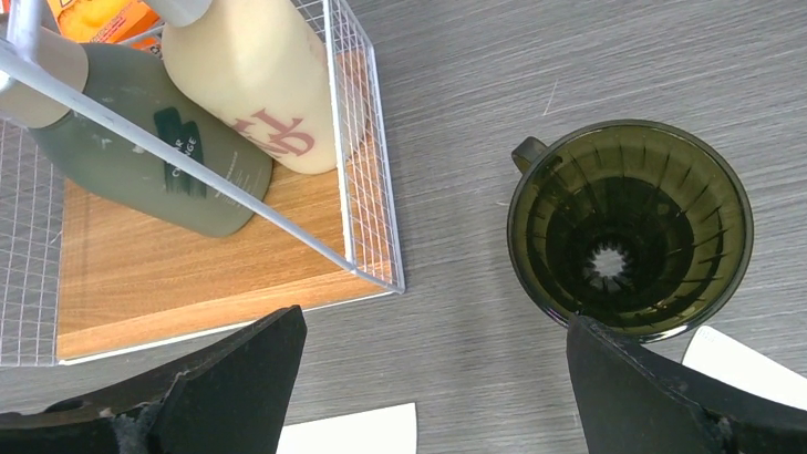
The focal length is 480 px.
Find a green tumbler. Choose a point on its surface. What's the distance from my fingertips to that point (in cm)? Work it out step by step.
Where the fingertips would meet: pixel (431, 321), depth ≈ 14.9 cm
Green tumbler: pixel (632, 233), depth ≈ 27.7 cm
Forward = object depth − fingertip depth = 27.7 − 14.9 = 12.8 cm
Right of the fingertips ≈ 11.4 cm
Down from the fingertips ≈ -3.7 cm
Total distance = √(forward² + right² + down²) = √(12.8² + 11.4² + (-3.7)²) = 17.5 cm
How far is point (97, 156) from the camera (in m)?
0.245
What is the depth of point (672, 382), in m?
0.088
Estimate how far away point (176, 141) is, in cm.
27.1
